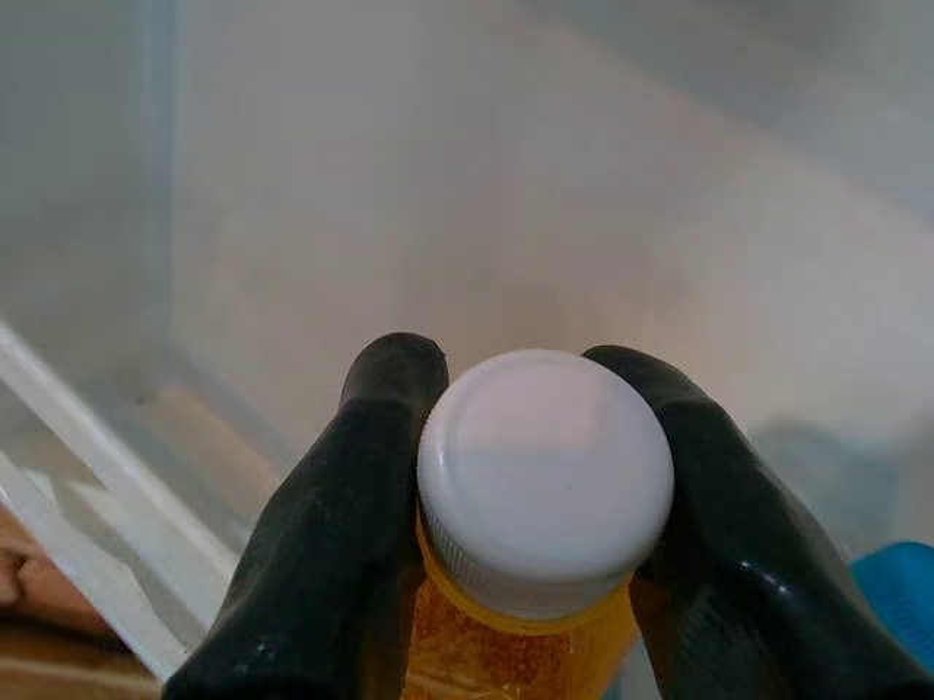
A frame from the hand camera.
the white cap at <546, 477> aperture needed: 3 centimeters
